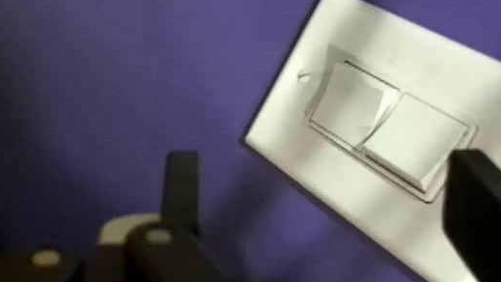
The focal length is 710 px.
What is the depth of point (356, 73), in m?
0.279
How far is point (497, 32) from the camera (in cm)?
25.2
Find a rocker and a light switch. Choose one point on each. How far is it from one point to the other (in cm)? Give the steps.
Rocker: at (415, 141), depth ≈ 25.7 cm
Light switch: at (497, 91), depth ≈ 24.2 cm
Gap across the image ≈ 2.9 cm
Depth gap = 25.7 - 24.2 = 1.5 cm
Straight-line distance = sqrt(gap across the image^2 + depth gap^2) = sqrt(2.9^2 + 1.5^2) = 3.3 cm
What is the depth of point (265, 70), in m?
0.325
